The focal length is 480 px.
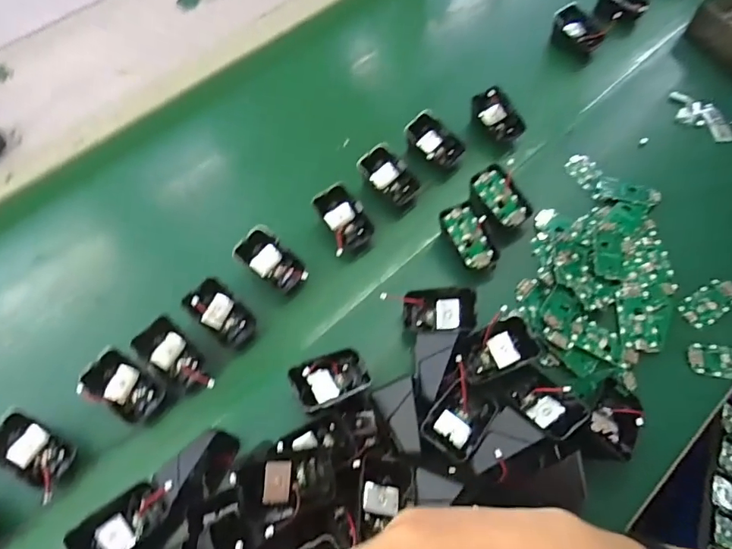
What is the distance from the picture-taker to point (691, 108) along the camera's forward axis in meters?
0.603

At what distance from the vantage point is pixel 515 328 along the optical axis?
43.7cm

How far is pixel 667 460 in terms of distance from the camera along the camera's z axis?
16.22 inches

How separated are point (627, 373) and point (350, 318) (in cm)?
26.8

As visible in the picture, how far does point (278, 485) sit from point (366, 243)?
0.264 metres

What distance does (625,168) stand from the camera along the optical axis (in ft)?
1.848

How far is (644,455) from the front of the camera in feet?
1.354

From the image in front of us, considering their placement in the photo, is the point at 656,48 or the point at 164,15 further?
the point at 164,15

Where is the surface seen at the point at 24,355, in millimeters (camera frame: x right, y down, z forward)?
(-361, 86, 505)

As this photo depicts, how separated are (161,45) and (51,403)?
0.520 meters

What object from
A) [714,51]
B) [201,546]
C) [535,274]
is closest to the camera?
[201,546]

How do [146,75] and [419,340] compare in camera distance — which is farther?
[146,75]

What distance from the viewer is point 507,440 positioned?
384 millimetres

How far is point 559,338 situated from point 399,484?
20.0 cm

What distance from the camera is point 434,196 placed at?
0.556 meters

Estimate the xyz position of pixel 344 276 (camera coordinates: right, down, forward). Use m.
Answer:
(-0.023, 0.002, 0.515)

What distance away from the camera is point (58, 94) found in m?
0.669

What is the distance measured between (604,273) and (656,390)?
11.8 cm

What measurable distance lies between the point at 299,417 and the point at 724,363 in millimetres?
401

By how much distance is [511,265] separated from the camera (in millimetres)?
497

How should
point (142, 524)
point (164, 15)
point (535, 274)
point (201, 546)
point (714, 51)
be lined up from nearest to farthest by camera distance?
point (201, 546) → point (142, 524) → point (535, 274) → point (714, 51) → point (164, 15)

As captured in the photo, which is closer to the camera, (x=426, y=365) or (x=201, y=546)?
(x=201, y=546)

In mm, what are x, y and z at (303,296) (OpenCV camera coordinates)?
(-66, 24, 502)
